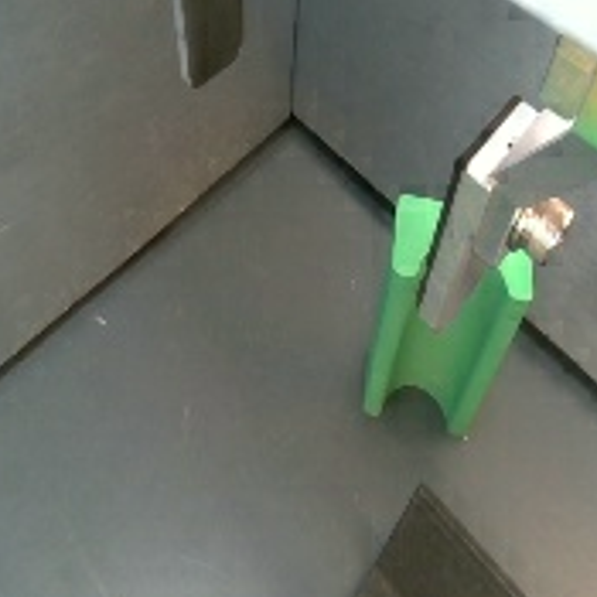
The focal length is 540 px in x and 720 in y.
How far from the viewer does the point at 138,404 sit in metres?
0.309

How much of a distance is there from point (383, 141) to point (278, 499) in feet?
0.643

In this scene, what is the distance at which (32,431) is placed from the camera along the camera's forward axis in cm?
29.8

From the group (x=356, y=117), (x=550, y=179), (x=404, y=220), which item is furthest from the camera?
(x=356, y=117)

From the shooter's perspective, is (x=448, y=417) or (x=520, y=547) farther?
(x=448, y=417)

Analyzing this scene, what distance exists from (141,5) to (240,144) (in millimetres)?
96

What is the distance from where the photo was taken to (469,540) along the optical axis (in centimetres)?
24.5

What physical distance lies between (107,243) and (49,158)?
5.2cm

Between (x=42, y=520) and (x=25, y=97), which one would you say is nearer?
(x=42, y=520)

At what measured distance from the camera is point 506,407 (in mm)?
315

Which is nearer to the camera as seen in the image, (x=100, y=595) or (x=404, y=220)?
(x=404, y=220)

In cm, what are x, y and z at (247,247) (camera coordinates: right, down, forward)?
(-3.5, -2.6, 36.1)

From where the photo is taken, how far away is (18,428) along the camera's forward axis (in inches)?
11.77

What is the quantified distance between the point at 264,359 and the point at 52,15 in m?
0.201

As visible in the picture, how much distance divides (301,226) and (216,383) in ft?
0.346

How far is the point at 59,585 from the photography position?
0.264 m

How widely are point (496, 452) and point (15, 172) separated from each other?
0.300 meters

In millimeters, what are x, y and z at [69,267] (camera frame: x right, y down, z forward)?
(-141, -14, 324)

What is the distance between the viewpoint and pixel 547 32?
0.322 metres

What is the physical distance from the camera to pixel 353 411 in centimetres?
31.1

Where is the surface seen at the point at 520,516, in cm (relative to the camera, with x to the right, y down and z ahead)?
(11.7, 8.6, 28.7)

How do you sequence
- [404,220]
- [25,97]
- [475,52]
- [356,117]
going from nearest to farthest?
1. [404,220]
2. [25,97]
3. [475,52]
4. [356,117]

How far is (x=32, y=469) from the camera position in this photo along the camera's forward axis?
0.949 feet
